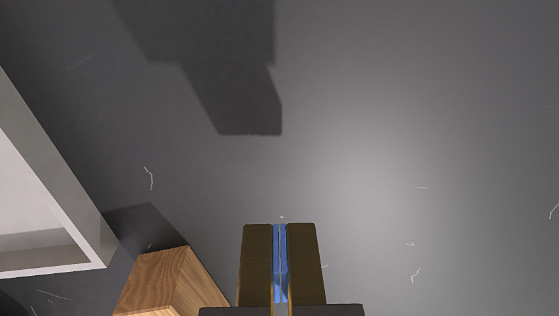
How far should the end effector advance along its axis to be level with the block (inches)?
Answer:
~0.6 in
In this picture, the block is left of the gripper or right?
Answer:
left
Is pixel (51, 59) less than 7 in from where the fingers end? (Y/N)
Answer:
Y
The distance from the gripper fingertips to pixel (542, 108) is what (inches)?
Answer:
~5.6 in
